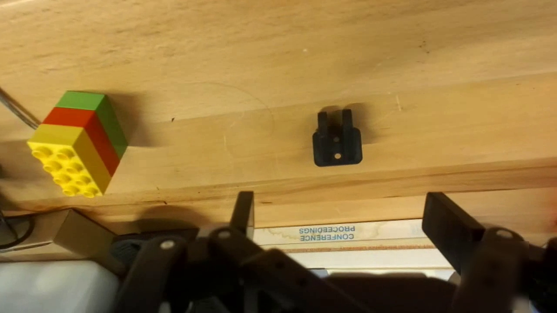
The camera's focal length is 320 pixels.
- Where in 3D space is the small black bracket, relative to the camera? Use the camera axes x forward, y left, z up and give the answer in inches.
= [10.5, -1.9, 0.7]
